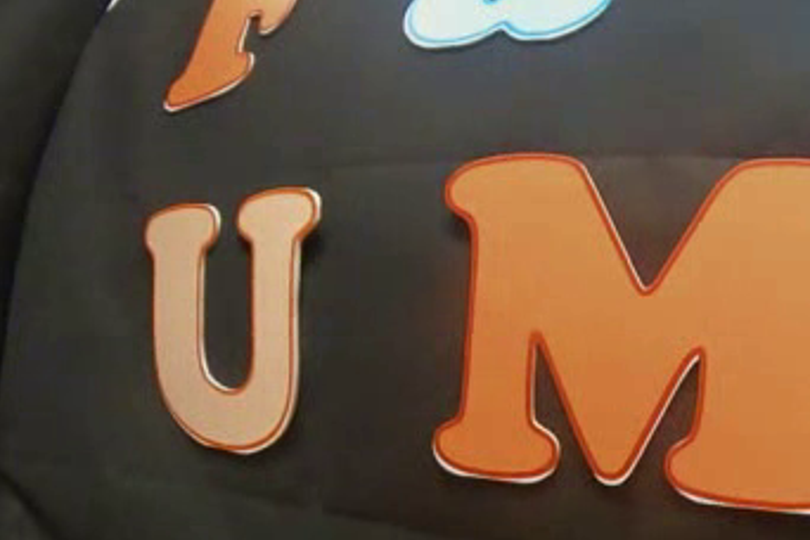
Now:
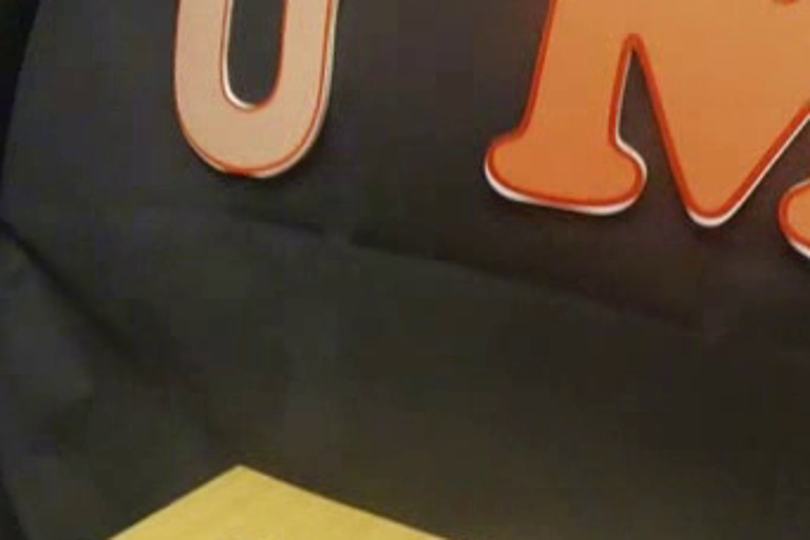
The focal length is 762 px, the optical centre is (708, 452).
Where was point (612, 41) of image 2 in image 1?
[520, 338]
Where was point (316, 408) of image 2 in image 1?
out of view
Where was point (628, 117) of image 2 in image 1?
[539, 401]
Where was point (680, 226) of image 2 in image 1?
[591, 487]
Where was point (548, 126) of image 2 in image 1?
[478, 413]
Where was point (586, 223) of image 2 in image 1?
[518, 491]
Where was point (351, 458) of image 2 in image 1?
out of view
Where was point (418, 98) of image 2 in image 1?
[369, 388]
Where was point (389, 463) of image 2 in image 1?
out of view
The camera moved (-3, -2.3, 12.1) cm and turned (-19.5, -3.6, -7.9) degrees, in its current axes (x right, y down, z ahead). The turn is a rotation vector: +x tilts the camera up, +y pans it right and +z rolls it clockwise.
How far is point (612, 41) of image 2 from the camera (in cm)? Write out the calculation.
Match in image 1: (520, 338)
Lens distortion: too large to triangulate
Depth ≈ 41.9 cm
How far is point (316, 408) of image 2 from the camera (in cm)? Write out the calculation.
Match in image 1: out of view, so can't triangulate
Depth ≈ 66.7 cm
